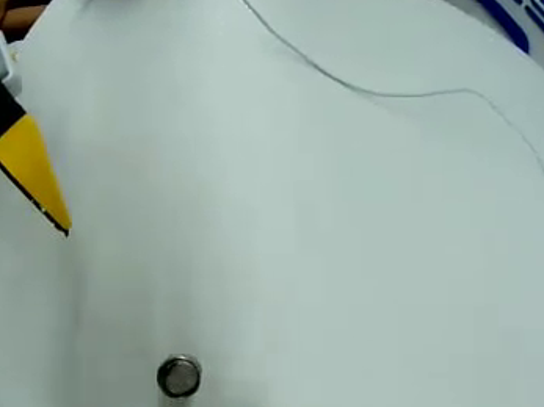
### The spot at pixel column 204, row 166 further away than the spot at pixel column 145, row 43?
No.

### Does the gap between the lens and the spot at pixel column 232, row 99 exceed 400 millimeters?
No.

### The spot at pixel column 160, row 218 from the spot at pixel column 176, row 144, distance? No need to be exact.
53 millimeters or so.

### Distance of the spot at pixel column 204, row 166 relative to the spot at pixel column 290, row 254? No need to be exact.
I get 74 millimeters.

